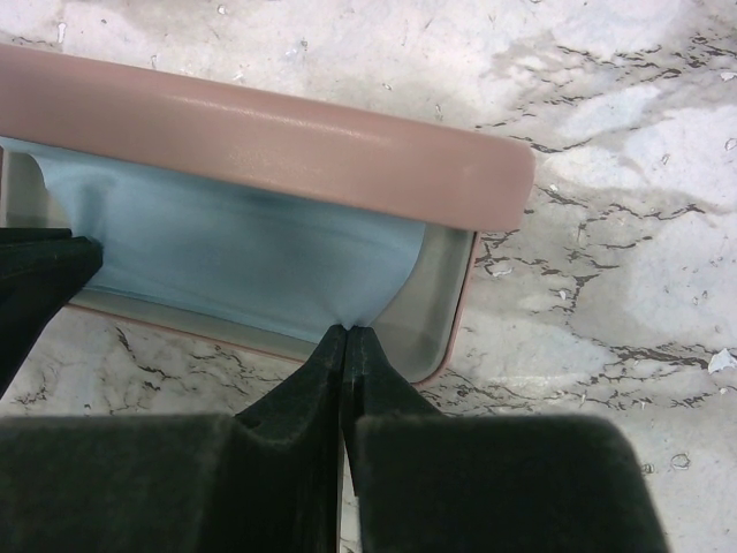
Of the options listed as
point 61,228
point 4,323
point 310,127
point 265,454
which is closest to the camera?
point 265,454

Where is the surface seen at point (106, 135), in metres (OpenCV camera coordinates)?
(-0.062, -0.034, 0.106)

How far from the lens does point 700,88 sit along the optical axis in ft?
0.442

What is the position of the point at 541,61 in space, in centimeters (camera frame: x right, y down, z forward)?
(5.3, -6.7, 13.9)

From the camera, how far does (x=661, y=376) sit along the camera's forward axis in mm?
151

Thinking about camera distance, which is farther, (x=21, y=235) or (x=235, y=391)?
(x=235, y=391)

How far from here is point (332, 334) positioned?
0.441 feet

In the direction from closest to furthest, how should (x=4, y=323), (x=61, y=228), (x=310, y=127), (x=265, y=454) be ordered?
(x=265, y=454), (x=310, y=127), (x=4, y=323), (x=61, y=228)

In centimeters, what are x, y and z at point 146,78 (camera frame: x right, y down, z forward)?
(-5.1, -4.5, 10.2)

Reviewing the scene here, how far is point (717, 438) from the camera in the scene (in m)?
0.152

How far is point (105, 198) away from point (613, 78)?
0.562ft

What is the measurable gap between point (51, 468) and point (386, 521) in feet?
0.078

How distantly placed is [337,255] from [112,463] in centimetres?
11.9

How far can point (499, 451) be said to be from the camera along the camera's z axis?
0.032 m

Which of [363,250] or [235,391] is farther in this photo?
[235,391]

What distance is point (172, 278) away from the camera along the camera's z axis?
162 mm

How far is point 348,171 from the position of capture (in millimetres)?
99

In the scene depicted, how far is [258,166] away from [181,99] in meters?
0.022

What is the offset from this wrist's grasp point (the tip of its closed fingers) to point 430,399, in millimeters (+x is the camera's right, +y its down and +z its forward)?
(28, 25, 13)

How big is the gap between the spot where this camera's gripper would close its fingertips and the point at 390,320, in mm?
16

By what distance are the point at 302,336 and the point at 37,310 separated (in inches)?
3.32

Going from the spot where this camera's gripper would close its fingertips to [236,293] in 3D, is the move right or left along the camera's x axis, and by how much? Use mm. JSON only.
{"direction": "left", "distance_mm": 40}

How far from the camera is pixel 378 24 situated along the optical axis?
0.143 metres

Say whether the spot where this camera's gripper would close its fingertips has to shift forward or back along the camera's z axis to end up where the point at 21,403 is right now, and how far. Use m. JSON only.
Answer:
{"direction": "forward", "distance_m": 0.036}

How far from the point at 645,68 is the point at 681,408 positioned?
0.364ft

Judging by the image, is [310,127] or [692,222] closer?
[310,127]

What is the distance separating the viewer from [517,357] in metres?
0.156
